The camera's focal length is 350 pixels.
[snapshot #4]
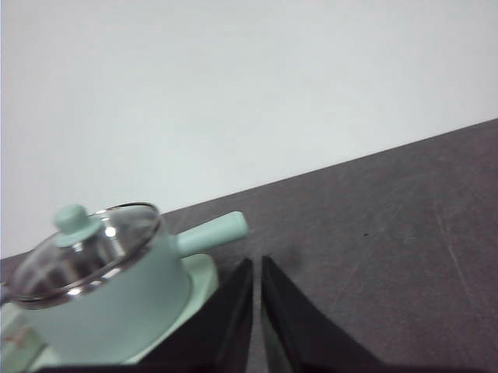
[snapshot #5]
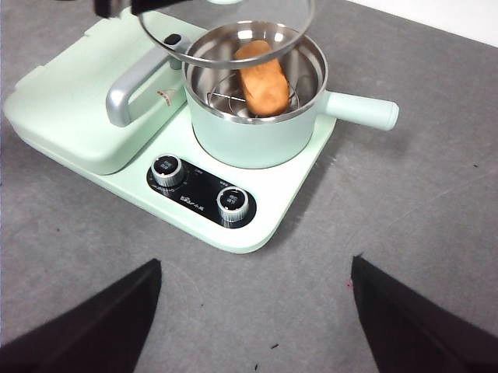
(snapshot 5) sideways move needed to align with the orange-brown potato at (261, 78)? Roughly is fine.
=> right 7 millimeters
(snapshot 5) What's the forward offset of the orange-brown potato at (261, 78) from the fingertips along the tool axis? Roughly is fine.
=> 282 millimeters
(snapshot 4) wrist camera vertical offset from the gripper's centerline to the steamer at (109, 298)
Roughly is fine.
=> down 133 millimeters
